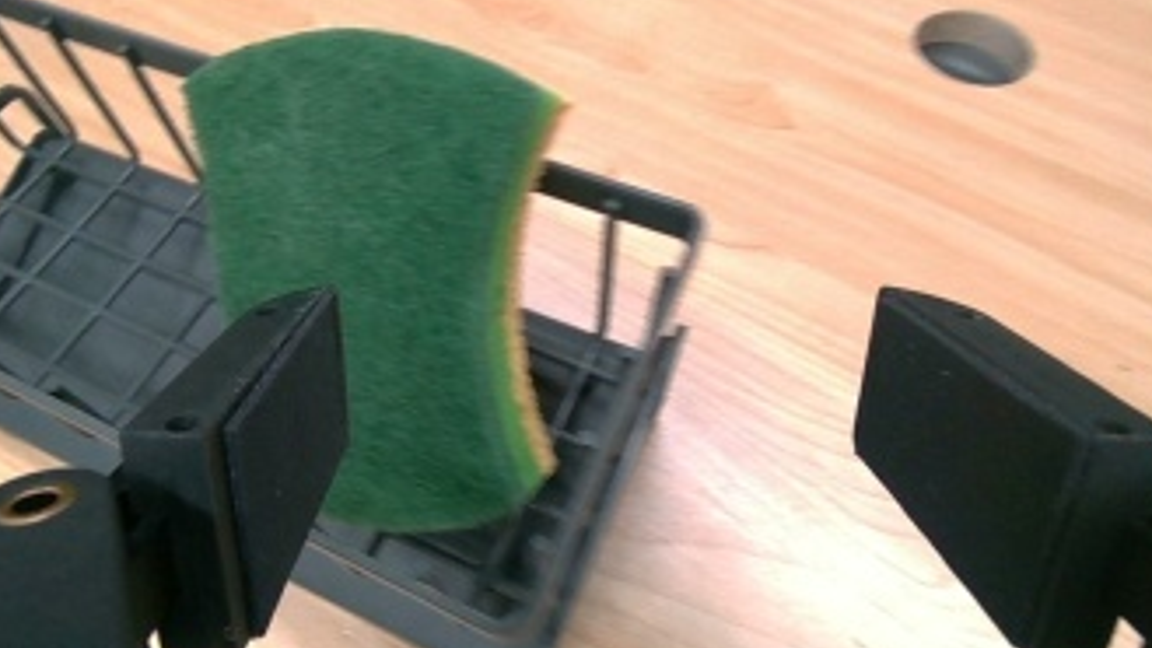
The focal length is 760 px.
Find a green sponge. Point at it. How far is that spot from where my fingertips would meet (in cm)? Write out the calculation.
Where the fingertips would meet: pixel (601, 366), depth ≈ 11.2 cm
Green sponge: pixel (369, 134), depth ≈ 14.4 cm
Forward = object depth − fingertip depth = 14.4 − 11.2 = 3.2 cm
Right of the fingertips ≈ -4.1 cm
Down from the fingertips ≈ -4.1 cm
Total distance = √(forward² + right² + down²) = √(3.2² + (-4.1)² + (-4.1)²) = 6.6 cm
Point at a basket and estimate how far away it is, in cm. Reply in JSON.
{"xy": [8, 260], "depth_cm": 24.8}
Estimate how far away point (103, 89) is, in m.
0.332
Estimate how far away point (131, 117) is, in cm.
32.2
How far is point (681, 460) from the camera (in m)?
0.235
